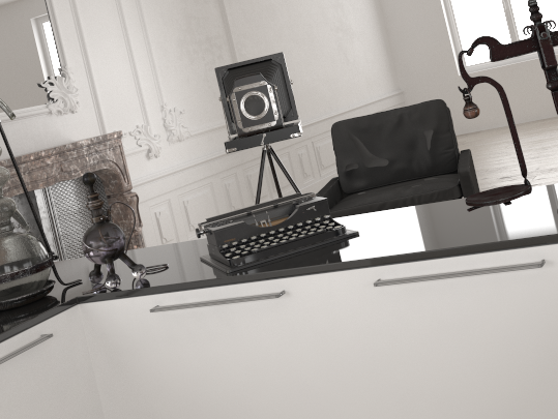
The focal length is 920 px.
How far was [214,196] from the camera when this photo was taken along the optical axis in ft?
28.0

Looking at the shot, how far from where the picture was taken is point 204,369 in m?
2.35

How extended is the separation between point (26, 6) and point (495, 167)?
4.84m

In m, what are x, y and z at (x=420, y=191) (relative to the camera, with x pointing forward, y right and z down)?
(5.35, 0.82, -0.10)

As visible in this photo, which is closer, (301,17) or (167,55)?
(167,55)

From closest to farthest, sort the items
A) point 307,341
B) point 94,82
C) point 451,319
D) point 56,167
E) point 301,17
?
point 451,319 → point 307,341 → point 56,167 → point 94,82 → point 301,17

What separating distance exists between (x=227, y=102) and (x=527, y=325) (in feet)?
15.5

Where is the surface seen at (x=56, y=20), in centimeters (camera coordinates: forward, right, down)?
(688, -170, -144)

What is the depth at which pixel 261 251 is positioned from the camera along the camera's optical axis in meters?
2.33

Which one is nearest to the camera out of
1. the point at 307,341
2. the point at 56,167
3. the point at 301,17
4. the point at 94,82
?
the point at 307,341

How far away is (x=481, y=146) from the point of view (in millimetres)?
11042

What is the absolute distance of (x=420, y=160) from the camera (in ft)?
19.7

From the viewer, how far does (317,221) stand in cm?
249

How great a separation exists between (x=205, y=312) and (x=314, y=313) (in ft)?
0.97

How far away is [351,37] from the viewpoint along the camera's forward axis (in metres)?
11.9

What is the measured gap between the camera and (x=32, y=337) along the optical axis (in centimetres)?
233

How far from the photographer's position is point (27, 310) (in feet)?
8.06

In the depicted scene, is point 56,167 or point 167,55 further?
point 167,55

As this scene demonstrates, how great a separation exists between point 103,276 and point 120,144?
165 inches

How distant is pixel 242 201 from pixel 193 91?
1.21 meters

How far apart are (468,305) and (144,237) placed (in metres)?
5.74

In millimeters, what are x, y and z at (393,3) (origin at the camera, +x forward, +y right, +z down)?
(12968, 1665, -2964)

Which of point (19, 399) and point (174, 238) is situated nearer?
point (19, 399)
